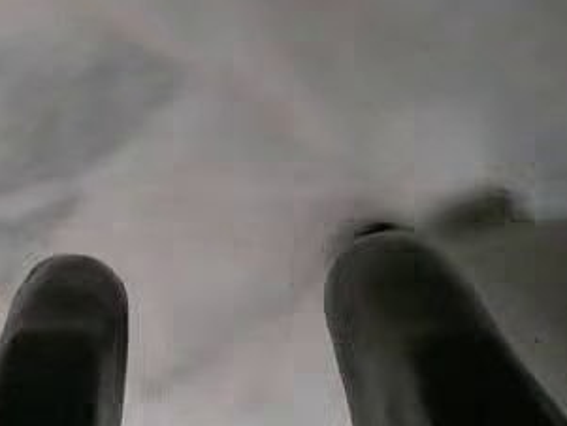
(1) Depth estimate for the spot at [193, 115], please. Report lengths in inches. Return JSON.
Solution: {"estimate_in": 24.0}
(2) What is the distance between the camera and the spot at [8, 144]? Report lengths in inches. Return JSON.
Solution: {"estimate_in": 24.2}
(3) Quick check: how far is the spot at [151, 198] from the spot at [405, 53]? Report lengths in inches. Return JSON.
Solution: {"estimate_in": 8.9}
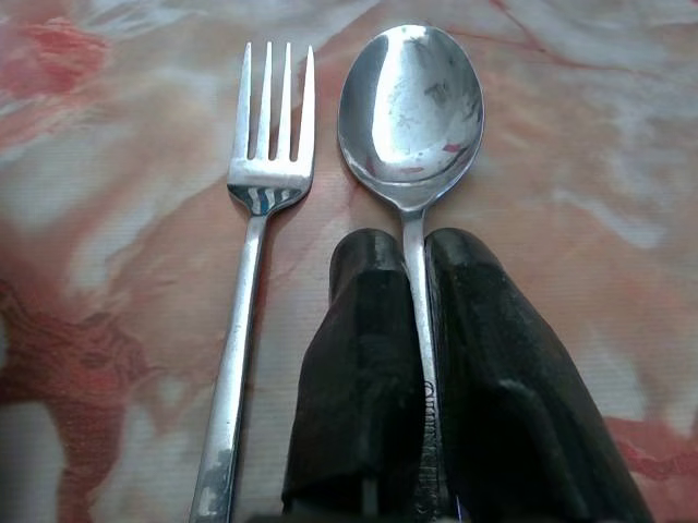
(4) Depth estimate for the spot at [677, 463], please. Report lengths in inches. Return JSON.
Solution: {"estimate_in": 3.5}
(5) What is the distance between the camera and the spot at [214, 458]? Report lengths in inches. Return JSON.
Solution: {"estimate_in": 3.2}
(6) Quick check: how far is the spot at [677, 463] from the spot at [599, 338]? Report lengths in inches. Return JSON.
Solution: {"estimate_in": 1.1}
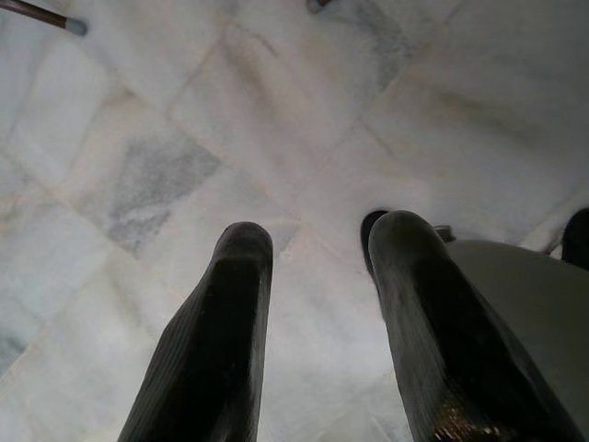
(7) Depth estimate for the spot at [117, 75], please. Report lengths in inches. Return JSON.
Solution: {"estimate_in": 27.2}
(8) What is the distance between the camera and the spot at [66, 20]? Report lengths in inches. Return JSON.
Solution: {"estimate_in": 27.4}
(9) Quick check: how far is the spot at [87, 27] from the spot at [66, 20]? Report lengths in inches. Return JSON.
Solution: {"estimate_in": 1.7}
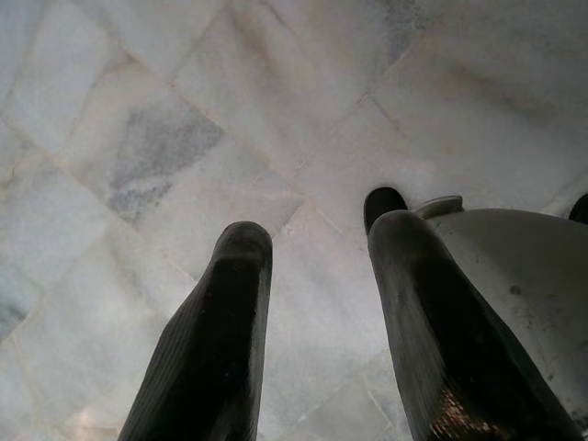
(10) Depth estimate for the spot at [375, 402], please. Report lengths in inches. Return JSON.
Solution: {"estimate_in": 25.3}
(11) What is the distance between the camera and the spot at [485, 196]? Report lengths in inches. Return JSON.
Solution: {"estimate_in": 22.9}
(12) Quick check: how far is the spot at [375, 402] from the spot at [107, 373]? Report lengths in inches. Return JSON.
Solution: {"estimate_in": 20.2}
